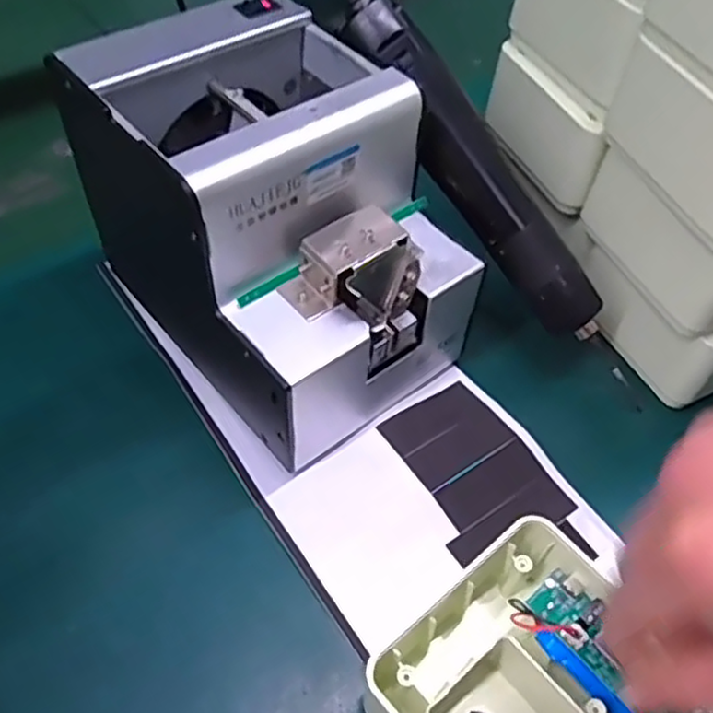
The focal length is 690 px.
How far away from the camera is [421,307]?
33.4cm

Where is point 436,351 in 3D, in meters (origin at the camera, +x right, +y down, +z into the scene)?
(0.047, -0.003, 0.406)

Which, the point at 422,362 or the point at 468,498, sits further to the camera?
the point at 422,362

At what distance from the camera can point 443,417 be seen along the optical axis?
380 mm

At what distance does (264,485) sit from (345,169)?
160mm

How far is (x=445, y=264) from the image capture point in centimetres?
34.7

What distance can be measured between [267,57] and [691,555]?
12.04 inches

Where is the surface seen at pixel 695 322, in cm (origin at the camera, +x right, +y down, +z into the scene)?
(17.0, -1.7, 34.2)

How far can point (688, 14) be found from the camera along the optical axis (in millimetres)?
297

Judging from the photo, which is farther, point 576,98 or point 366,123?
point 576,98

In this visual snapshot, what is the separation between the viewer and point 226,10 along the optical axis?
351mm

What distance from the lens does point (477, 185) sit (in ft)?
1.20

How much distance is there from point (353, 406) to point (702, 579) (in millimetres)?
216

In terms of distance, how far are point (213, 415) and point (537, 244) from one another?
0.20 meters

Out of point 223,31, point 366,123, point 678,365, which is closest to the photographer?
point 366,123

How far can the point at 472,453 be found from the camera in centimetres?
36.6

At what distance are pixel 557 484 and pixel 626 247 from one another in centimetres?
13.2

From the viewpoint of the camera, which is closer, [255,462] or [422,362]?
[255,462]

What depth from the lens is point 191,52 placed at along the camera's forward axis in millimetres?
332

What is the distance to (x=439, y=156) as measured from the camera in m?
0.36

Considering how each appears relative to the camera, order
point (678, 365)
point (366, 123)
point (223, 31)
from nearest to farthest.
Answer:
point (366, 123) → point (223, 31) → point (678, 365)

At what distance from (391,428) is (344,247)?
4.30 inches

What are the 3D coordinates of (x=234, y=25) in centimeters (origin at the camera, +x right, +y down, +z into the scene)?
(-6.0, -16.2, 34.7)
